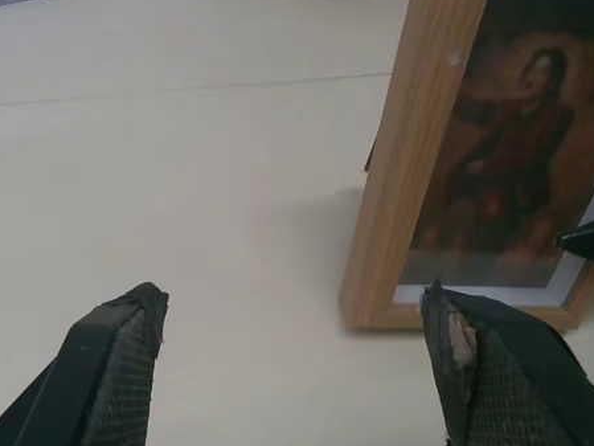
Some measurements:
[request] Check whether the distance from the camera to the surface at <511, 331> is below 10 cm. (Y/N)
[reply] Y
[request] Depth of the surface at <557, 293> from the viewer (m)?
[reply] 0.247 m
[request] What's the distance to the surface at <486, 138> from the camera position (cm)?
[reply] 20.0 cm
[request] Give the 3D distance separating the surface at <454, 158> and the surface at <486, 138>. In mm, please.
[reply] 13 mm
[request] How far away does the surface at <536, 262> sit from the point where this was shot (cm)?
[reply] 24.0 cm
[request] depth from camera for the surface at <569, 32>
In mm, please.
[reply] 184 mm
